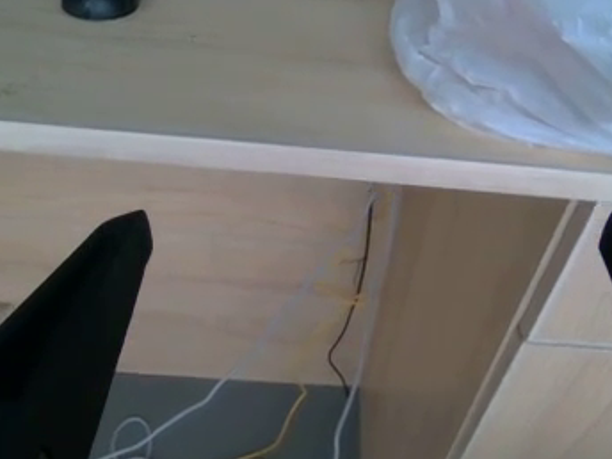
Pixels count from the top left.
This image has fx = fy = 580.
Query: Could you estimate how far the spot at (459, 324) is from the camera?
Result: 55.6 centimetres.
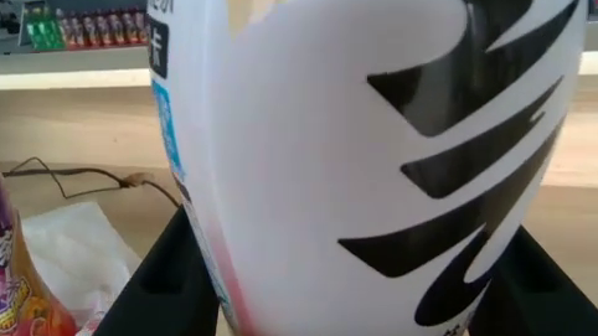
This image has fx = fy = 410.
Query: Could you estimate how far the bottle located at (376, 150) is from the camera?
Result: 5.5 centimetres.
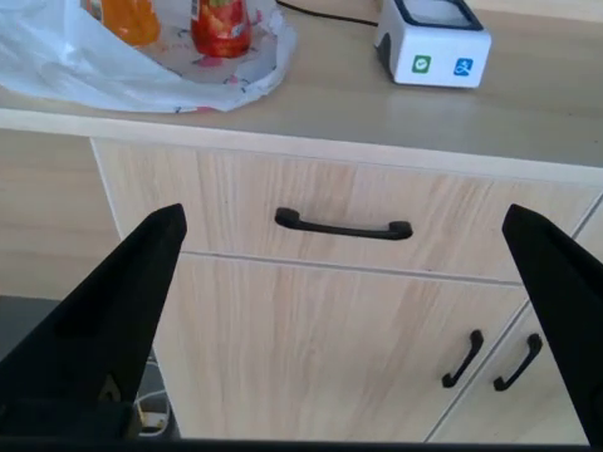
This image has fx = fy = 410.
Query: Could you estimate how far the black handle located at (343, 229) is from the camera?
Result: 37.8 centimetres.
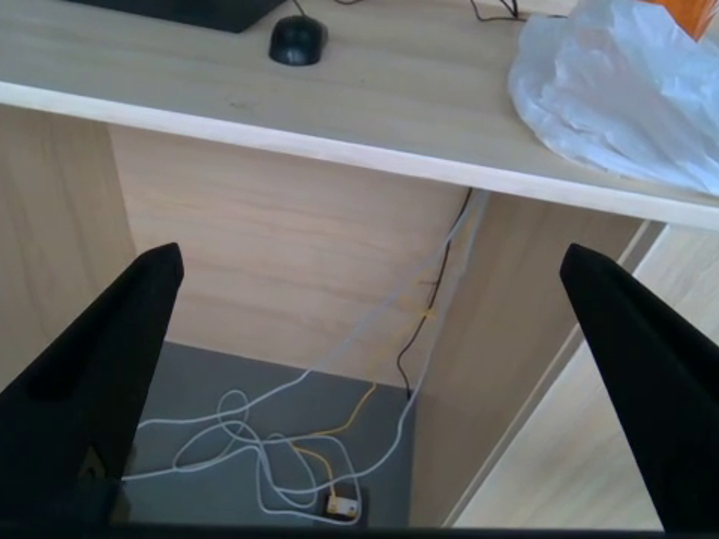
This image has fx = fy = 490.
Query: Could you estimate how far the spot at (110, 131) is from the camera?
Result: 89.6 centimetres.
